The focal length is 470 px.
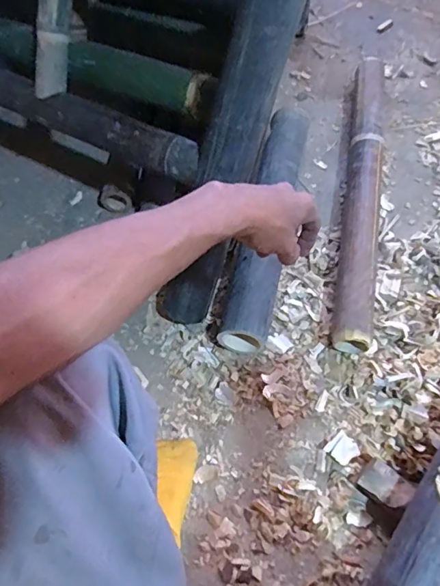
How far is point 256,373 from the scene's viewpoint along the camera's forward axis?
2.357 ft

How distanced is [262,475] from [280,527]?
0.068m

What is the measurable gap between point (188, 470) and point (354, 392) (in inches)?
10.35

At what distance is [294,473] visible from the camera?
64.6cm

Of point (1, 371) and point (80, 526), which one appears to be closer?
point (1, 371)

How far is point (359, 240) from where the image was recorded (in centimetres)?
74.2

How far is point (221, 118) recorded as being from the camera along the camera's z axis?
1.885 feet

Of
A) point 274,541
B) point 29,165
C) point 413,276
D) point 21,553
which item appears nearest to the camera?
point 21,553

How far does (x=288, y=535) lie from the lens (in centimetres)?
61.1

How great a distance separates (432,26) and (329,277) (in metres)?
0.710

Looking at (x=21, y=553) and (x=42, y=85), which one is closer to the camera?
(x=21, y=553)

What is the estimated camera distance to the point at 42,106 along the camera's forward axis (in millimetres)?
713

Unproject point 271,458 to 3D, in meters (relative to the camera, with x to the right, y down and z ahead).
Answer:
(0.072, 0.233, 0.659)

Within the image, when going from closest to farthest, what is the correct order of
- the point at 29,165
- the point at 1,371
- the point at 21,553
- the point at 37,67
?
the point at 1,371, the point at 21,553, the point at 37,67, the point at 29,165

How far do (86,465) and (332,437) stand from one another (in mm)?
461

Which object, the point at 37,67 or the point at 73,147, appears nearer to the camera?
the point at 37,67

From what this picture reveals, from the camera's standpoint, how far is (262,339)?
68.3cm

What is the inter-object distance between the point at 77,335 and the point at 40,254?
49mm

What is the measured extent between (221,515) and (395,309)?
1.329ft

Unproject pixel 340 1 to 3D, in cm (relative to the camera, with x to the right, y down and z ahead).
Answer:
(29.0, -70.1, 113.0)

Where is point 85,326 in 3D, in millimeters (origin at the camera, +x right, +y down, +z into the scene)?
(-74, 19, 259)

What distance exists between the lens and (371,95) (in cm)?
89.3

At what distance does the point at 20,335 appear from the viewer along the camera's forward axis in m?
0.232
